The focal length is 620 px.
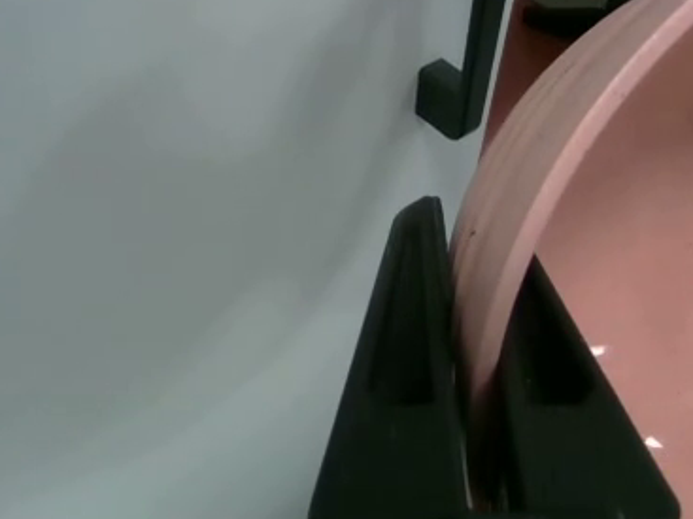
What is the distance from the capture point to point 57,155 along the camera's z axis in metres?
0.13

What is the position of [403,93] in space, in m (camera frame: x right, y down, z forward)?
(0.017, -0.047, 0.177)

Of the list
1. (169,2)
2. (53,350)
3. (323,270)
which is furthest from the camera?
(323,270)

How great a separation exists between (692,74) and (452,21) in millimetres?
72

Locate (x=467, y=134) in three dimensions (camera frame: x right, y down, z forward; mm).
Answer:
(40, -41, 203)

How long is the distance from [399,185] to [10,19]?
12.2 centimetres

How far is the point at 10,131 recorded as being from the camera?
0.394 feet

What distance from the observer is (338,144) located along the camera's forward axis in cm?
17.5

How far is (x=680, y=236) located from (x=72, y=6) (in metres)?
0.14

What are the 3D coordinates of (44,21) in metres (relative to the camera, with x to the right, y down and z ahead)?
(-0.050, -0.040, 0.111)

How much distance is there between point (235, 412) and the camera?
23.9 centimetres

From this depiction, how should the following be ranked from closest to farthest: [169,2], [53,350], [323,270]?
[169,2] < [53,350] < [323,270]

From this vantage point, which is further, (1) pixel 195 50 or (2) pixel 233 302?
(2) pixel 233 302

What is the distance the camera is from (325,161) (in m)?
0.18

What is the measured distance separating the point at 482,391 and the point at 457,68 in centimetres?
13.6

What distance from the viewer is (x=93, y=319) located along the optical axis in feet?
0.54

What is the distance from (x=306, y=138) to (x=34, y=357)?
8.6 cm

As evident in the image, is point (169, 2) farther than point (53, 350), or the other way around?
point (53, 350)

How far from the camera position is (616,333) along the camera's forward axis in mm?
154

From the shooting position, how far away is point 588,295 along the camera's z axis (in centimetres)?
14.9

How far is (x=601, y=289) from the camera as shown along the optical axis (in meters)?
0.15

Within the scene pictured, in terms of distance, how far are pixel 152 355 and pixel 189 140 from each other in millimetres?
72

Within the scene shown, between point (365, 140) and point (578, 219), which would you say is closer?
point (578, 219)
